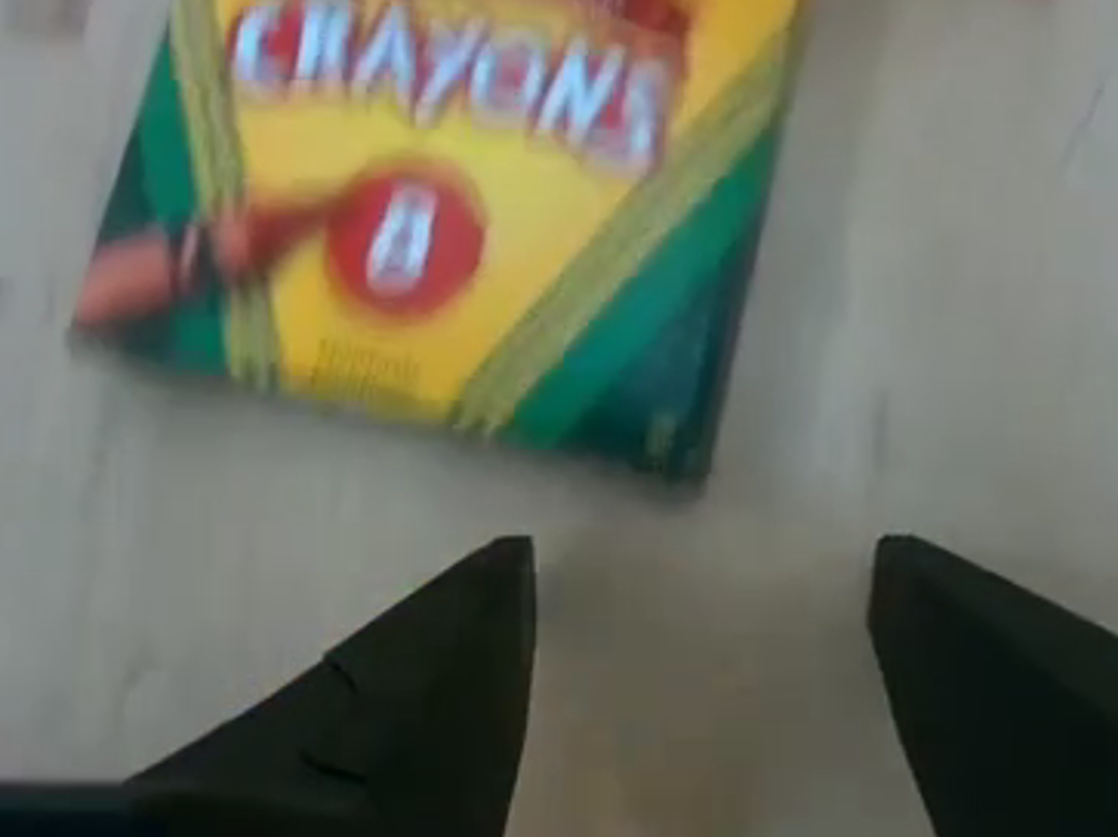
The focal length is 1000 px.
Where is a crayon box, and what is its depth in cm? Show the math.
Position in the image: (432, 223)
Opposite edges: (168, 33), (774, 161)
Apparent size = sqrt((774 - 168)**2 + (161 - 33)**2) = 619 px
True size ~ 6.9 cm
Depth = focal length * true size / apparent size = 1000 * 6.9 / 619 = 11.1 cm
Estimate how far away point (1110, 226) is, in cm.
11.5
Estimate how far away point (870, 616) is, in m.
0.110
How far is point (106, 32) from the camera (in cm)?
12.4
